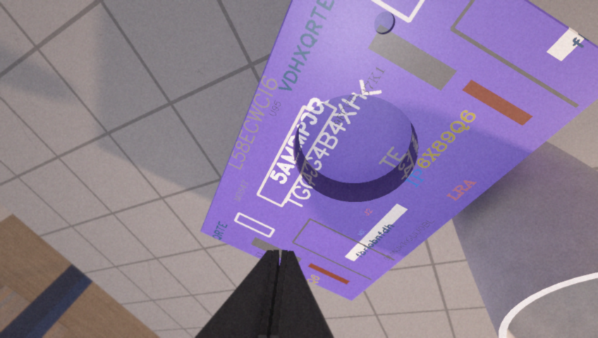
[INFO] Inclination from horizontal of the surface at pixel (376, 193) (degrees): 90°
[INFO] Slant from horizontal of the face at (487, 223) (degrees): 89°
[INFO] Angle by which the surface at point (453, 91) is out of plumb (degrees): 90°
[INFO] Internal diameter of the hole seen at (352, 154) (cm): 4.3 cm
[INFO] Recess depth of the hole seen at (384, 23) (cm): 0.4 cm
